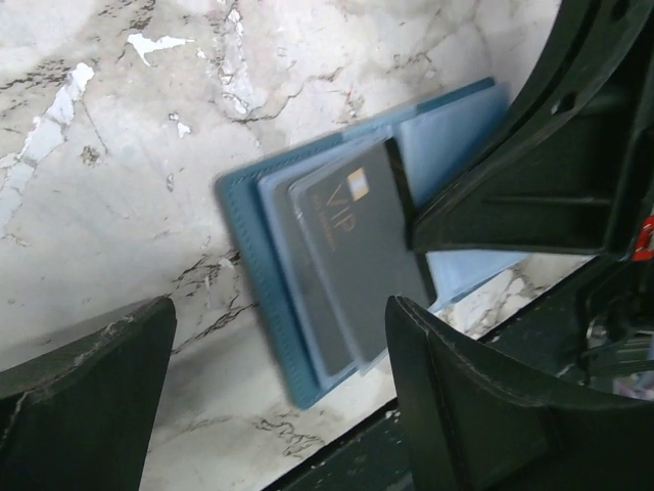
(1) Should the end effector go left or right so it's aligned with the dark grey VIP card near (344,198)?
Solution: right
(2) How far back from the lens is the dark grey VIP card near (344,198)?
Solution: approximately 18.3 centimetres
